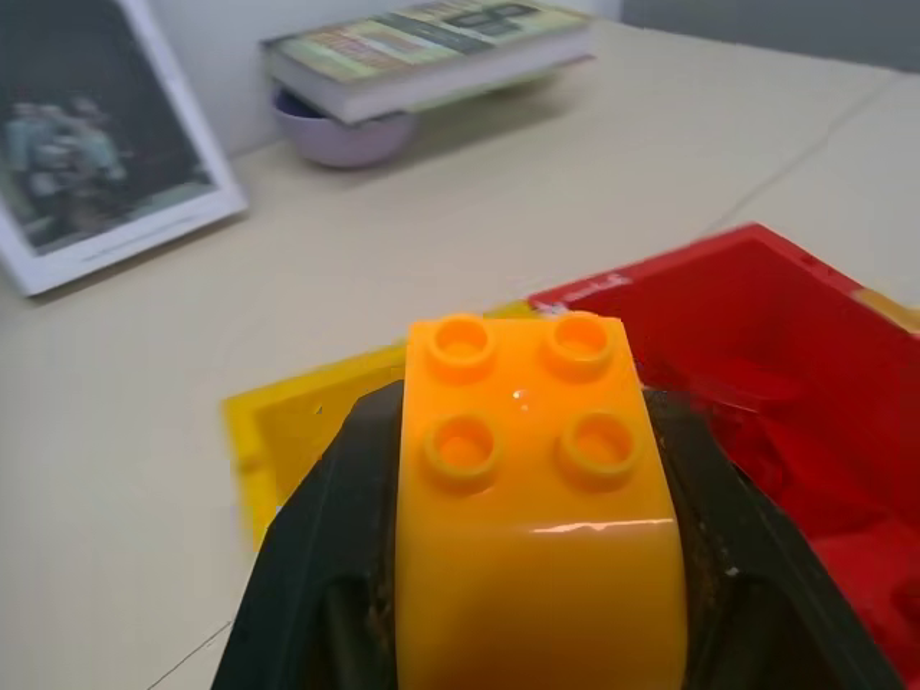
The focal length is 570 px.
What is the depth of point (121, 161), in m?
0.405
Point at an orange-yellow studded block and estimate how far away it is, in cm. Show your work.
Location: (541, 567)
Opposite edges: (398, 501), (670, 501)
Apparent span = 670 - 398 = 272 px
True span ≈ 3.1 cm
Distance = focal length · true span / apparent span = 570 · 3.1 / 272 = 6.5 cm
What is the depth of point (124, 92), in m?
0.404
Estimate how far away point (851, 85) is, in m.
0.602
